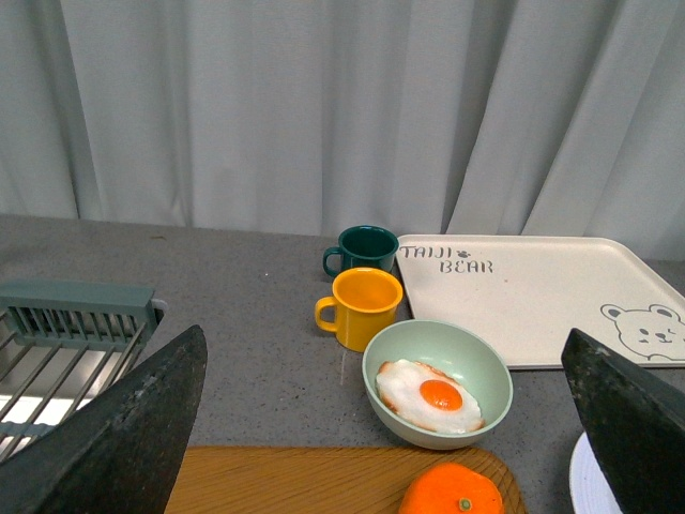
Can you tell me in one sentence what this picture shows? A dark grey tabletop in front of a pale curtain holds two mugs, a pale green bowl with a fried egg in it, a cream tray with a bear drawing, a rack, a wooden board and an orange fruit, with two dark gripper fingers at the sides.
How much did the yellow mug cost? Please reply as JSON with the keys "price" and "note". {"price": null, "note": "The price of the mug can't be told from the photo."}
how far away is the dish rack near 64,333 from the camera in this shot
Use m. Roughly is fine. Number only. 0.55
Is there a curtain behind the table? Yes, a pale grey curtain hangs behind the table.
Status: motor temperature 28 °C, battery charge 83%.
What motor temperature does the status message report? The reported motor temperature is 28 °C.
